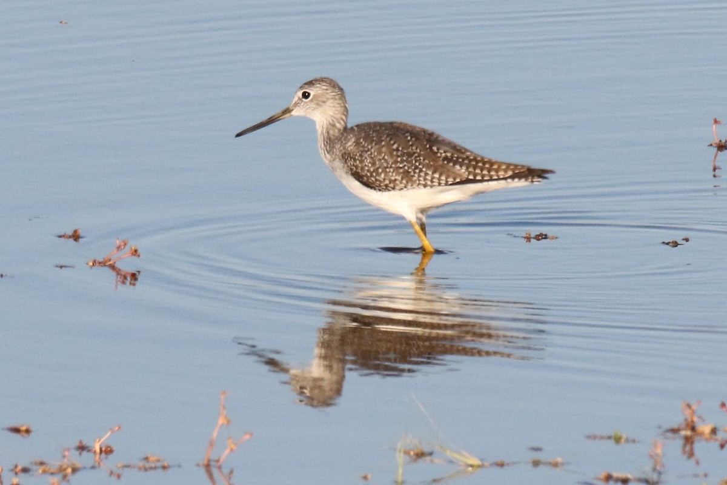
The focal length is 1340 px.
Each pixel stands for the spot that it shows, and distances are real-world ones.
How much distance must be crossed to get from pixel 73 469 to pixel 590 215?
275 inches

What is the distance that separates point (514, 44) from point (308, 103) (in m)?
5.73

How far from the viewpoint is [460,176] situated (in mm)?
11648

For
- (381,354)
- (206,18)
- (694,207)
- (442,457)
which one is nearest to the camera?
(442,457)

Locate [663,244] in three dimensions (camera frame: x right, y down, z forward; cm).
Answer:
(257, 2, 1150)

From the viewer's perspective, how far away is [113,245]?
11.5m

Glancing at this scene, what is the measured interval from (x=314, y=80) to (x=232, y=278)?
3292mm

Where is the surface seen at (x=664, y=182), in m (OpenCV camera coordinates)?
(2.96, -0.59, 13.19)

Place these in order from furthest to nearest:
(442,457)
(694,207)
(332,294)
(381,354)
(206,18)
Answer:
(206,18)
(694,207)
(332,294)
(381,354)
(442,457)

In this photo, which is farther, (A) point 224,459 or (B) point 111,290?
(B) point 111,290

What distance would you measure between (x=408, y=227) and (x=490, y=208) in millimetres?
832

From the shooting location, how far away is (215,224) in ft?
40.1

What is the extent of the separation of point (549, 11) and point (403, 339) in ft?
38.3

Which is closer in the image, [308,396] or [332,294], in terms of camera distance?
[308,396]

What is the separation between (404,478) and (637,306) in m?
3.62

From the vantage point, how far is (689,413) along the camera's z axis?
6.83m

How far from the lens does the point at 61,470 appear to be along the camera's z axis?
21.8 feet

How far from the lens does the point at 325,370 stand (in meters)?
8.37

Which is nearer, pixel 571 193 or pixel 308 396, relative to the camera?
pixel 308 396

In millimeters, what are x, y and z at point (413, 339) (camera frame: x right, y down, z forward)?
(336, 650, 9031)

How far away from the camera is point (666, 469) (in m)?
6.50

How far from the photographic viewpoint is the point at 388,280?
1085 centimetres

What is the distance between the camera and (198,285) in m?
10.4
